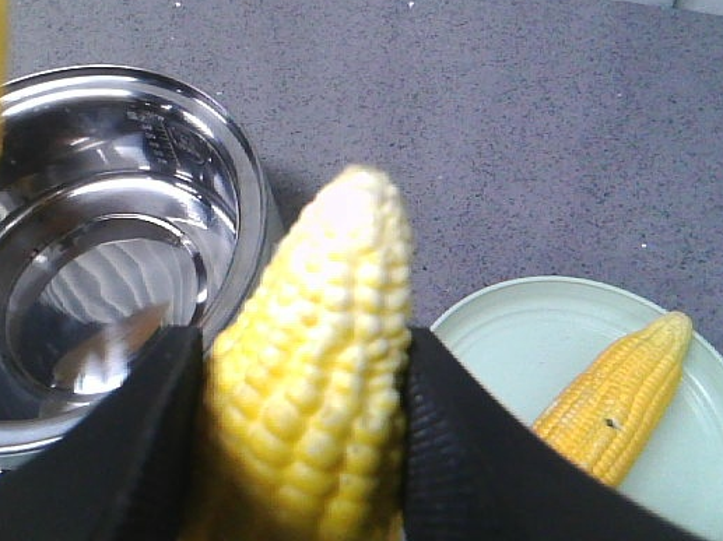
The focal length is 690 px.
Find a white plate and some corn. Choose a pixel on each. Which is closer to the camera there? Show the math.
White plate: at (523, 333), depth ≈ 43.6 cm
Corn: at (297, 478), depth ≈ 9.6 cm
Depths: 9.6 < 43.6
Closer to the camera: corn
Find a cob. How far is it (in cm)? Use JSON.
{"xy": [604, 415], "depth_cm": 36.6}
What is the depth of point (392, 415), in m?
0.10
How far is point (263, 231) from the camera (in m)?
0.36
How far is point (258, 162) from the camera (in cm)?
38.5
